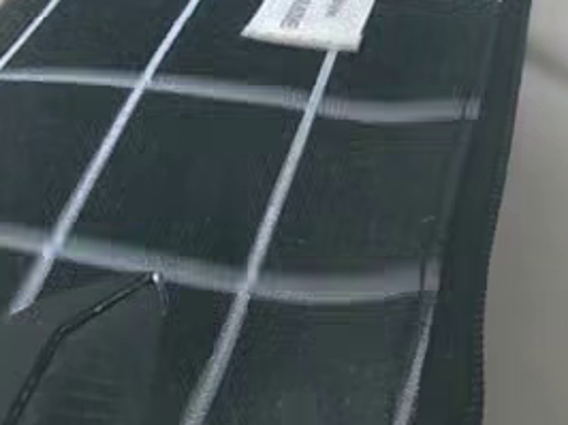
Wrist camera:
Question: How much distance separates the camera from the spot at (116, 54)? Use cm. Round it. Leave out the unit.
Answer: 17

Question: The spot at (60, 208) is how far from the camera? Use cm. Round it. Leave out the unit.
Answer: 15

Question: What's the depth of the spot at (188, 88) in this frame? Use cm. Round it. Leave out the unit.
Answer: 16

